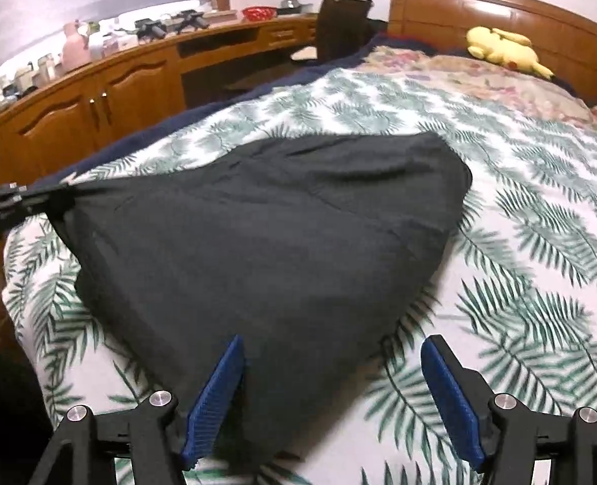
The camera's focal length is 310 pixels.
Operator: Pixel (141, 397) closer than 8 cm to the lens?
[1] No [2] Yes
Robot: 1
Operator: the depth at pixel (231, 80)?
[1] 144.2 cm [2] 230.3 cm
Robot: 1
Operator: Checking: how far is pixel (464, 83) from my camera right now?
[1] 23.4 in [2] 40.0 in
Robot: 2
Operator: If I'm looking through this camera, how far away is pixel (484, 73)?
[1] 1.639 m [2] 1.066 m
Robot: 2
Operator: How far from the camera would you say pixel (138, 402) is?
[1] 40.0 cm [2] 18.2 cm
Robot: 2
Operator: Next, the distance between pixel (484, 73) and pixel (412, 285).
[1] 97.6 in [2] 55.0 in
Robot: 2
